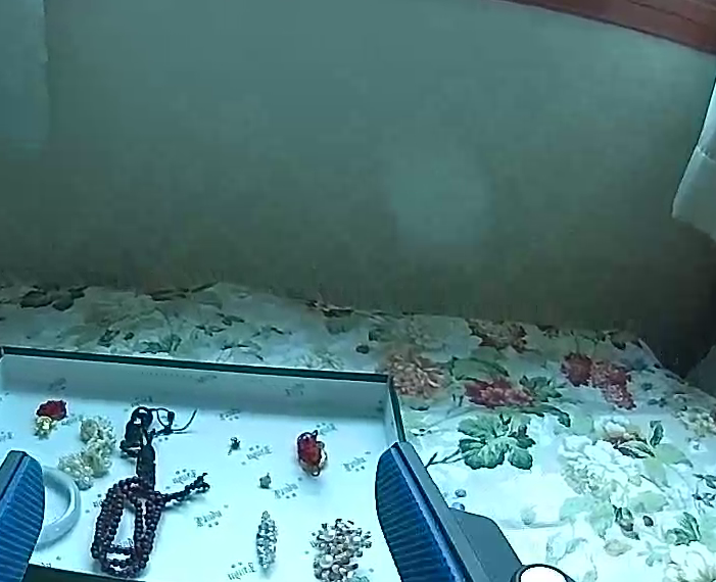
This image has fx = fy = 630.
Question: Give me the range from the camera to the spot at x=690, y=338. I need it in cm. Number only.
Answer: 84.3

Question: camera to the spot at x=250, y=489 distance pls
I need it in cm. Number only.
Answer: 42.2

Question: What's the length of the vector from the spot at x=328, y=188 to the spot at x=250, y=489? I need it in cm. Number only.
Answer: 37.5

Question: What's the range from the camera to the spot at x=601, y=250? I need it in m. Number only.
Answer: 0.763

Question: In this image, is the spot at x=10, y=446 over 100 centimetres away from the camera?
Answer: no

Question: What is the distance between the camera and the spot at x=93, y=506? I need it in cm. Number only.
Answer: 38.0

